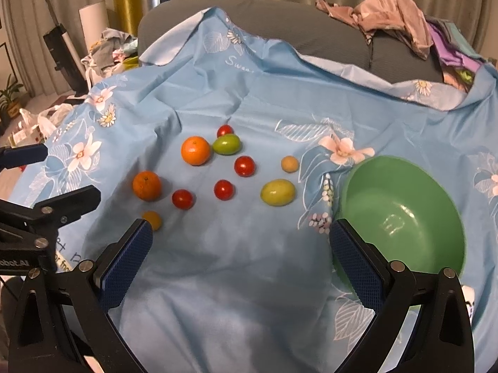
Compared to the green bowl near (400, 211), does the yellow-green tomato near (278, 192) lie to the left or the right in this wrist-camera image?
1) right
2) left
Answer: 2)
Seen from the wrist camera, is moving the blue flowered cloth near (237, 285) toward the green bowl near (400, 211) a move to the right or to the left?
1) right
2) left
Answer: 1)
For the bright red fruit near (245, 167) to reach the blue flowered cloth near (237, 285), which vertical direction in the image does it need to move?
1) down
2) up
Answer: 1)
Is the yellow-green tomato near (278, 192) less wide than 6.8 cm?
1) Yes
2) No
Answer: 1)
Which direction, right or left, would a robot push the bright red fruit near (245, 167) to get it to the green bowl near (400, 211)?
1) left
2) right
Answer: 2)
From the camera's viewpoint, does the blue flowered cloth near (237, 285) sit closer or farther than the bright red fruit near (245, 167)?
1) farther
2) closer
Answer: 2)
which way does the green bowl near (400, 211) move in the image to get to the blue flowered cloth near (237, 285), up or down?
1) down
2) up
Answer: 1)
